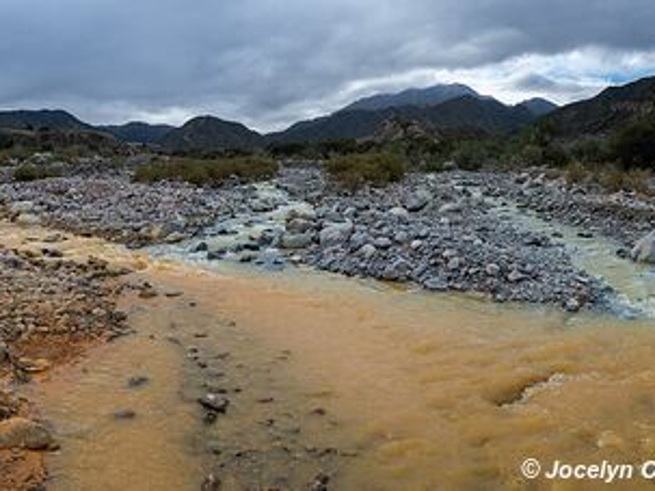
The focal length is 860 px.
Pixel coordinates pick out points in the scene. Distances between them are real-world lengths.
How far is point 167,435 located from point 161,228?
10.0 m

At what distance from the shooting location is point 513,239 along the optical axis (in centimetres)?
1359

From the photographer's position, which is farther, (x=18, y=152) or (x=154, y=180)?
(x=18, y=152)

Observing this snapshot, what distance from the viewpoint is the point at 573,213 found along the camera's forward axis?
1674 centimetres

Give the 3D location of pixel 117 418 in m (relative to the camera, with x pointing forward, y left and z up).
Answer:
(6.64, 1.63, -1.35)

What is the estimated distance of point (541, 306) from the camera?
9.83m

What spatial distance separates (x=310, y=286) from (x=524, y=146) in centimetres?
2733

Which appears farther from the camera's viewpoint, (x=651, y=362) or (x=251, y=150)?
(x=251, y=150)

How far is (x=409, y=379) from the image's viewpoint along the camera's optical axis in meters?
7.63

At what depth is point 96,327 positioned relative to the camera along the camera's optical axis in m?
8.93

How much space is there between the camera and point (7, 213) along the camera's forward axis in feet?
65.1

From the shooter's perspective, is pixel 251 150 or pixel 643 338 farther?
pixel 251 150

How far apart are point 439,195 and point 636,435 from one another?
1425cm

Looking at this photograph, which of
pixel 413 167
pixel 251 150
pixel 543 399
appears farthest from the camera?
pixel 251 150

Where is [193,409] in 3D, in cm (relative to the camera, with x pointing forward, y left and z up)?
(680, 107, -131)

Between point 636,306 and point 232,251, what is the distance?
6.59 meters

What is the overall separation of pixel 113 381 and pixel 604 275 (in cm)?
672

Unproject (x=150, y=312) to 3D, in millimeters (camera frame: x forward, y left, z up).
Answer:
(9866, 2050, -774)

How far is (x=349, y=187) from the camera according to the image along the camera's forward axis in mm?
22950

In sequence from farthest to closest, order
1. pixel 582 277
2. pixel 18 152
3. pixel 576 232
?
pixel 18 152
pixel 576 232
pixel 582 277

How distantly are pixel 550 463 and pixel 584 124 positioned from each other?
240ft

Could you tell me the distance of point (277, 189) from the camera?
2567cm

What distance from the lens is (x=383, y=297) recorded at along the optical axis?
10.7 m
